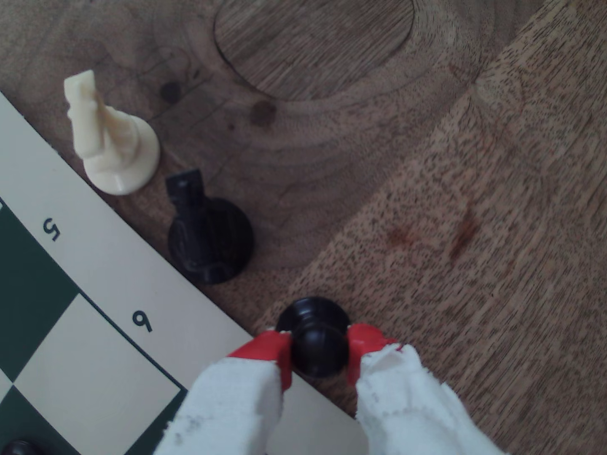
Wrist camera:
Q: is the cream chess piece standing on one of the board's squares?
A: no, it's standing on the wood just off the edge of the board.
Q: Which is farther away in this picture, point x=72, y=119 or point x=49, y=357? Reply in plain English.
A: Point x=49, y=357 lies farther out.
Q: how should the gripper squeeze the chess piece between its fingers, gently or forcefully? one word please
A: gently
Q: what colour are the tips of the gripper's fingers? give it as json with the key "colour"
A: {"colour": "red"}
